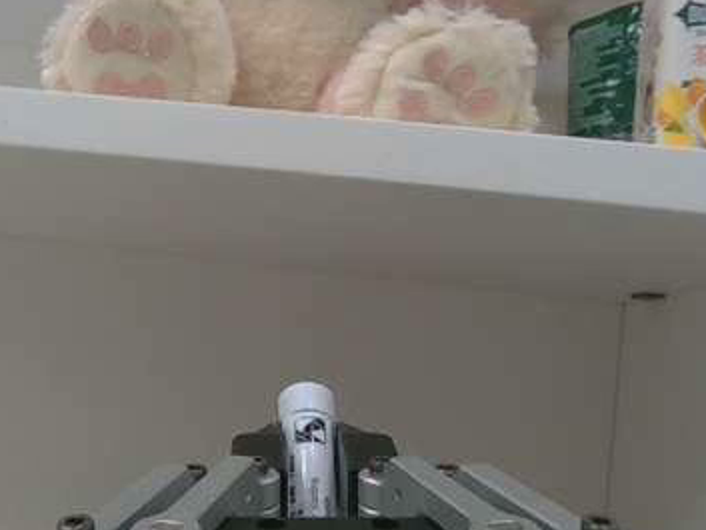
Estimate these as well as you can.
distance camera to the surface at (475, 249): 0.302 meters
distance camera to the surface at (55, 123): 0.198 meters
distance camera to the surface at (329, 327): 0.403 meters
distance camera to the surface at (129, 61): 0.240 meters
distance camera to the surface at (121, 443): 0.398 meters
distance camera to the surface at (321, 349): 0.402 meters
